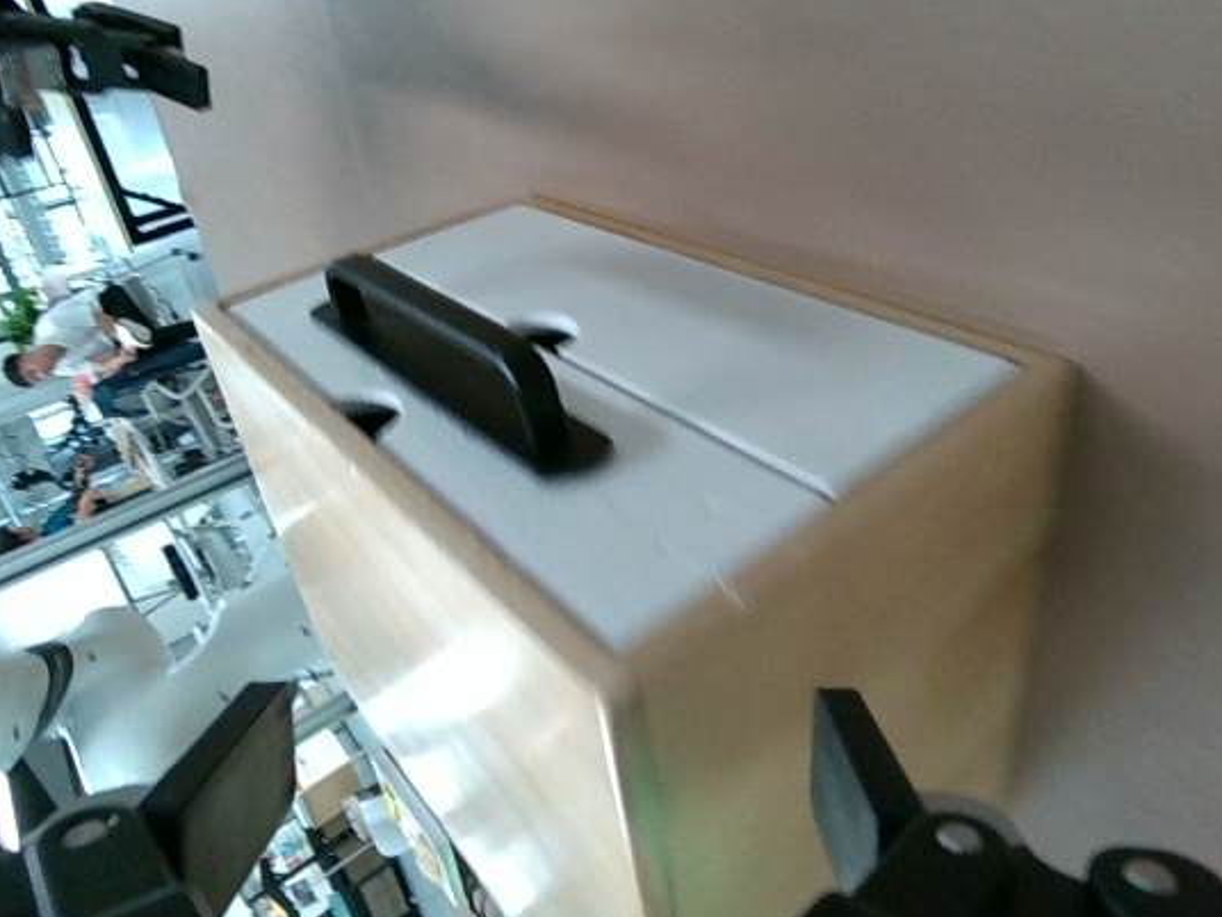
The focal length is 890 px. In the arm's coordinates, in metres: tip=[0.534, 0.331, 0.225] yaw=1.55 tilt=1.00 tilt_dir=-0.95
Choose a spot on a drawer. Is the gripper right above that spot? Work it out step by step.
Drawer: pixel (660, 544)
Spot straight below the gripper: (1124, 302)
Offset right in the image ≈ -0.042 m
Offset up in the image ≈ -0.034 m
Image right, in the arm's axes = (cos(yaw), sin(yaw)) = (cos(1.55), sin(1.55)) = (0.021, 1.000)
Image up, in the arm's axes = (-sin(yaw), cos(yaw)) = (-1.000, 0.021)
Move = offset right · image right + offset up · image up = -0.042 · (0.021, 1.000) + (-0.034) · (-1.000, 0.021) = (0.033, -0.043) m
Target = tip + move = (0.534, 0.331) + (0.033, -0.043) = (0.567, 0.288) m
Distance to move = √(0.033² + (-0.043)²) = 0.054 m
Lined up (within 0.02 m)? 0.054 ≥ 0.02, so no
